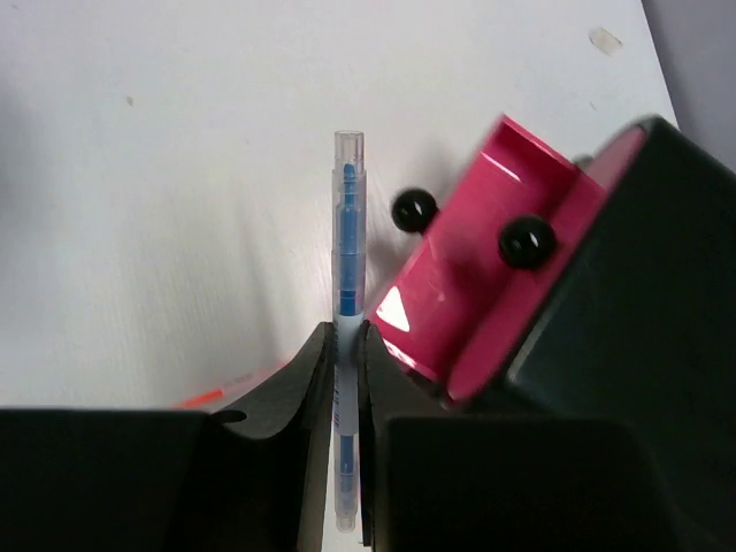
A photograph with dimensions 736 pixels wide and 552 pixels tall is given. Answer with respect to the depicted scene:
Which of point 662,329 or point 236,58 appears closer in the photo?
point 662,329

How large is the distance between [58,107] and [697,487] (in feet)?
1.63

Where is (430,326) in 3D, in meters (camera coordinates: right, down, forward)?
(0.042, 0.029, 0.308)

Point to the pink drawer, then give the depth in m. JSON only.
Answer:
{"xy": [460, 288], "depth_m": 0.314}

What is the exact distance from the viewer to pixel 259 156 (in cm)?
38.2

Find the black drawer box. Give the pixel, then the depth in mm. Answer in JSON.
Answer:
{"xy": [621, 299], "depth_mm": 209}

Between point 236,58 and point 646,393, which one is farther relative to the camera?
point 236,58

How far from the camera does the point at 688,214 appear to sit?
0.22 m

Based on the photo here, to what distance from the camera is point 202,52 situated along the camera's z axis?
0.39m

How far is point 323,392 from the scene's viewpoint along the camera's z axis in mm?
95

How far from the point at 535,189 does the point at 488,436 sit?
1.052ft

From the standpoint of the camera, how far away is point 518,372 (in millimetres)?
201

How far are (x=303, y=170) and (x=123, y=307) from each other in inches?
7.23

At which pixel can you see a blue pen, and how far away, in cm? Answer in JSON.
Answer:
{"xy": [347, 230], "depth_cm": 12.5}

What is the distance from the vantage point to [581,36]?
0.43m

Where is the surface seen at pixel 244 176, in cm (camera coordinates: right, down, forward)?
(-10.5, -9.0, 37.9)

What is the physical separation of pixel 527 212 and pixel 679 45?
0.866 feet

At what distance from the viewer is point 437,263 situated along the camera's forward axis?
12.18 inches

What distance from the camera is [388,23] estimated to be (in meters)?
0.41

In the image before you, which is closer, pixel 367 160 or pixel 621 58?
pixel 367 160
